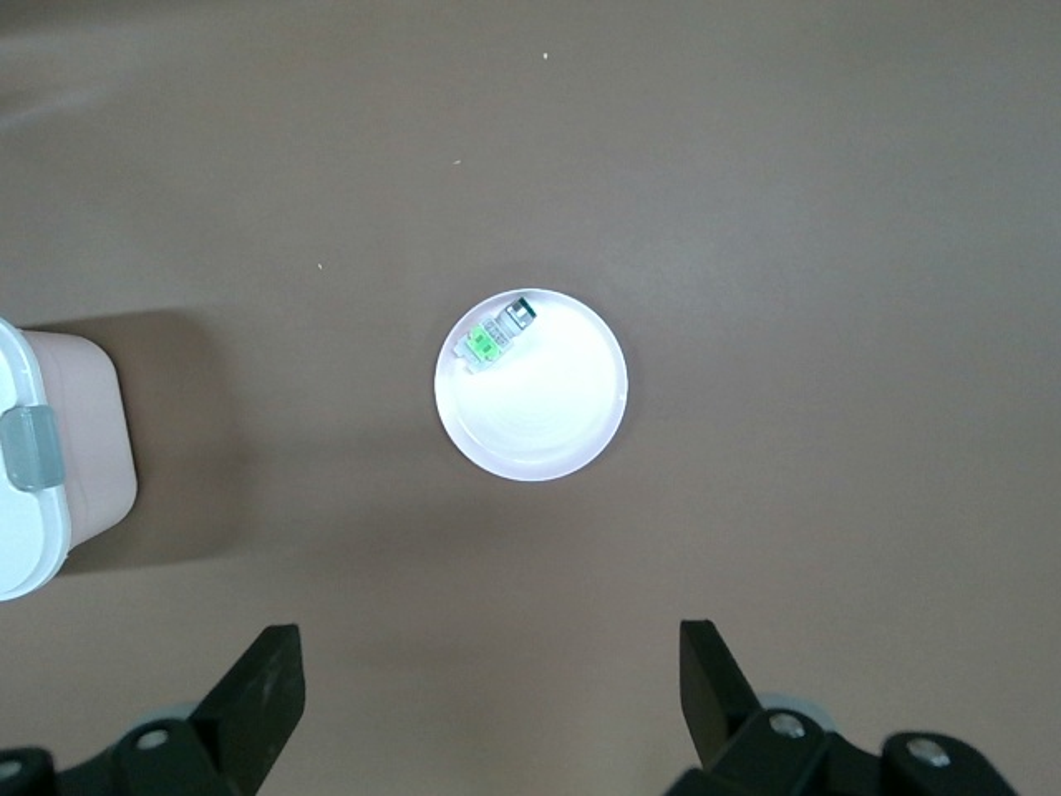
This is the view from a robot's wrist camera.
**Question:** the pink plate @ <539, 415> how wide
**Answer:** 18.5 centimetres

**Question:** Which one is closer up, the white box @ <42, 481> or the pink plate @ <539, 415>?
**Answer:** the white box

